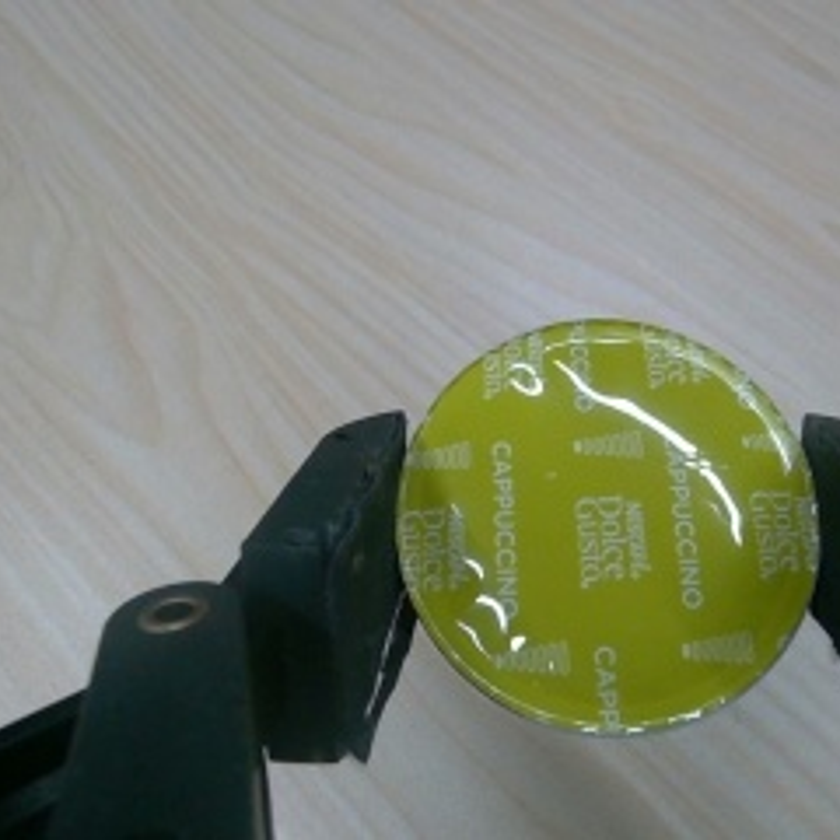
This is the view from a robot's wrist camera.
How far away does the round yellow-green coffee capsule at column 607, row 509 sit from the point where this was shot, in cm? about 7.9 centimeters
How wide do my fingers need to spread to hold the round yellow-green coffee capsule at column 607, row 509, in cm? about 4.3 centimeters
